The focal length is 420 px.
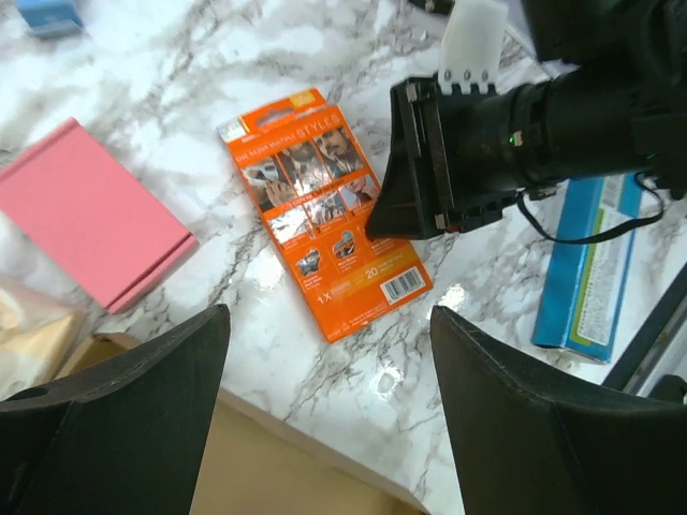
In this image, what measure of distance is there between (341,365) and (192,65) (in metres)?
0.287

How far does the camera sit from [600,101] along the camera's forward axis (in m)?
0.186

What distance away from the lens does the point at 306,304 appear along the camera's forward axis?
350 millimetres

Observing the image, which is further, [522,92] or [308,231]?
[308,231]

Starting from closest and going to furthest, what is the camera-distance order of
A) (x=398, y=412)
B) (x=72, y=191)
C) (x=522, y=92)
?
(x=522, y=92)
(x=72, y=191)
(x=398, y=412)

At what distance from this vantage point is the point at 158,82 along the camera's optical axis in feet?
1.160

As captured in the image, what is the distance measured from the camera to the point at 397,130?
27.0 cm

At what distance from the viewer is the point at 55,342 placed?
27.4 cm

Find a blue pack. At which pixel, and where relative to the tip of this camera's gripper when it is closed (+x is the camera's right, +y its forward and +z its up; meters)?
(589,267), offset (0.217, 0.212, 0.014)

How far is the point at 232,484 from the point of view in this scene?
32.0cm

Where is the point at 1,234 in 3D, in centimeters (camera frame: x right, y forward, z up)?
(-26.1, 31.4, 2.1)

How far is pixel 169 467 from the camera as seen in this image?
0.099 meters

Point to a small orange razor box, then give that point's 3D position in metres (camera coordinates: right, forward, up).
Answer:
(323, 216), at (-0.018, 0.339, 0.037)

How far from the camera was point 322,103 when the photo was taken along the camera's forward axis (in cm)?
35.7

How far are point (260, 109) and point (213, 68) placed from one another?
0.213 ft

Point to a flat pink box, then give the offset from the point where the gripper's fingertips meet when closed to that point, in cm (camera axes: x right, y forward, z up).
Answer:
(92, 216), offset (-17.9, 15.5, 5.3)

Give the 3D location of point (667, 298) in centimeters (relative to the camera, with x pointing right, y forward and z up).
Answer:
(32.4, 42.0, -3.7)

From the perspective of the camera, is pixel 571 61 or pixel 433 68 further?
pixel 433 68

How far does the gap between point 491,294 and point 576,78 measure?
22.1 cm

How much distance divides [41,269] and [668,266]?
1.870 feet
